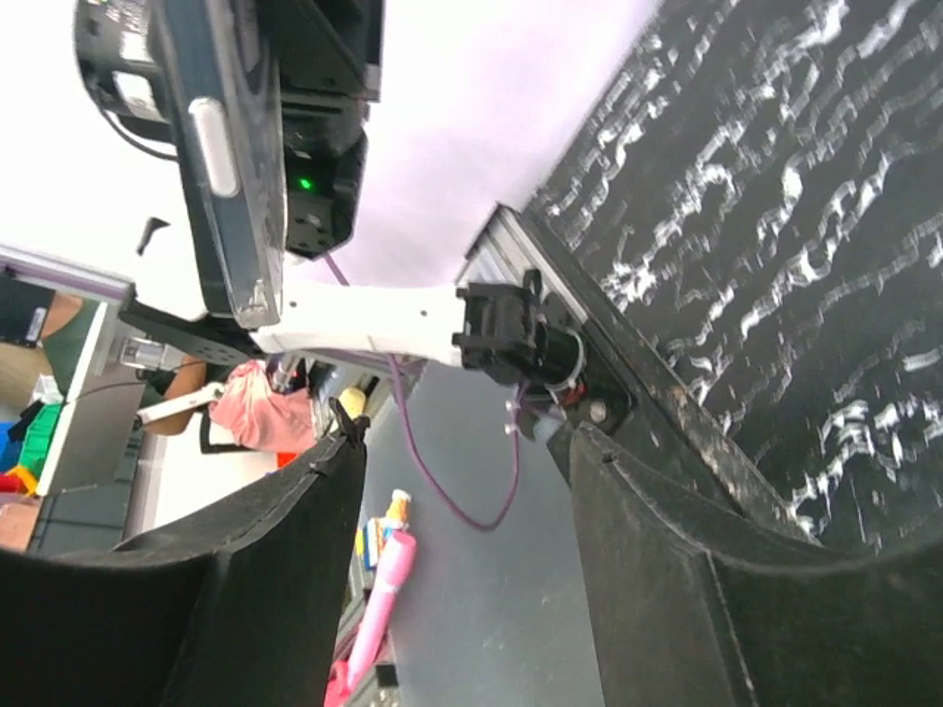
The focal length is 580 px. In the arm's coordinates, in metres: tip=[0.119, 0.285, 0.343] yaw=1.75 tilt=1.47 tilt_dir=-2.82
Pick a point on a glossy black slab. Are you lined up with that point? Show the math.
Glossy black slab: at (747, 190)
Where the gripper would land if lowered vertically: right of the image
Error right in the image ≈ -0.033 m
Error up in the image ≈ 0.316 m
Image right, in the arm's axes = (cos(yaw), sin(yaw)) = (cos(1.75), sin(1.75)) = (-0.178, 0.984)
Image up, in the arm's axes = (-sin(yaw), cos(yaw)) = (-0.984, -0.178)
Move = error right · image right + error up · image up = -0.033 · (-0.178, 0.984) + 0.316 · (-0.984, -0.178) = (-0.305, -0.089) m
New position = tip + move = (0.119, 0.285) + (-0.305, -0.089) = (-0.186, 0.196) m
Length of the move = √((-0.305)² + (-0.089)²) = 0.318 m
Lined up (within 0.02 m)? 0.318 ≥ 0.02, so no
